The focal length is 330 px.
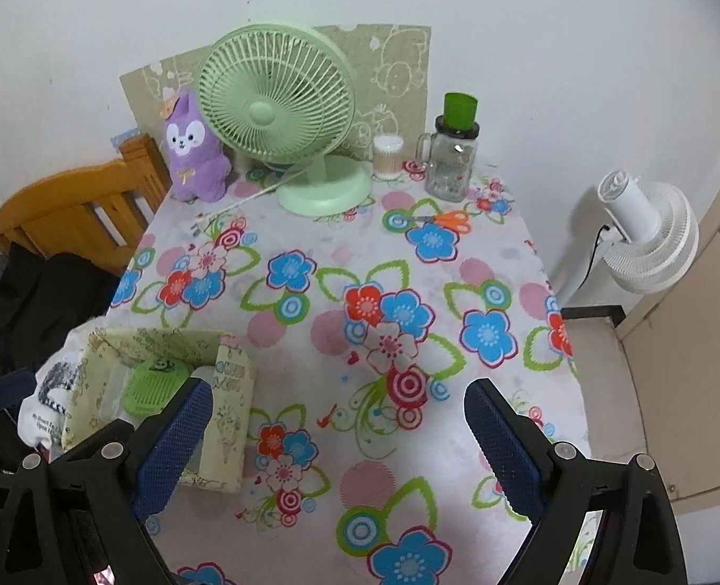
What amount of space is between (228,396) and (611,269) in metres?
0.802

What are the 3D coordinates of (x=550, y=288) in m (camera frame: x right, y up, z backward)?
(0.290, 0.006, -0.435)

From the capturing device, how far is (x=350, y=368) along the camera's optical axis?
37.4 centimetres

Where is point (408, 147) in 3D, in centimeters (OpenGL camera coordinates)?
(10.1, 29.3, -60.8)

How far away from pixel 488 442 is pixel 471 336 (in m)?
0.318

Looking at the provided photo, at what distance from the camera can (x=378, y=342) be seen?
0.394 meters

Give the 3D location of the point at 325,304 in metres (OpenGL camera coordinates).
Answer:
(-0.045, -0.016, -0.427)

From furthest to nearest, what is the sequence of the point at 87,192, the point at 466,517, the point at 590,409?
1. the point at 590,409
2. the point at 87,192
3. the point at 466,517

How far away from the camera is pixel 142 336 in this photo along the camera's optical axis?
29.8cm

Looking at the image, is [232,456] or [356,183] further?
[356,183]

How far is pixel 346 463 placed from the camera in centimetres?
31.0

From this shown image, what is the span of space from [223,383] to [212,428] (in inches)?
1.77

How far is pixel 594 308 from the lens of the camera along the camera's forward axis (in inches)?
45.38

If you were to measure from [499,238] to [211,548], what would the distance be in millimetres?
588

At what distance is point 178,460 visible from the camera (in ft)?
0.252

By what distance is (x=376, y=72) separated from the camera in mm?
481

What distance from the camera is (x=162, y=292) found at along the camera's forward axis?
0.447 m

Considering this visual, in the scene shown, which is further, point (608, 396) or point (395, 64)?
point (608, 396)

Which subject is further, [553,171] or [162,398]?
[553,171]

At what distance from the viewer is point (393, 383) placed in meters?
0.364

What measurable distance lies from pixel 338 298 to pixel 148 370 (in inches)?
10.16

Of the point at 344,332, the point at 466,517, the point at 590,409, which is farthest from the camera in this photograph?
the point at 590,409

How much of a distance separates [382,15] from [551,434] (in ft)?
2.145
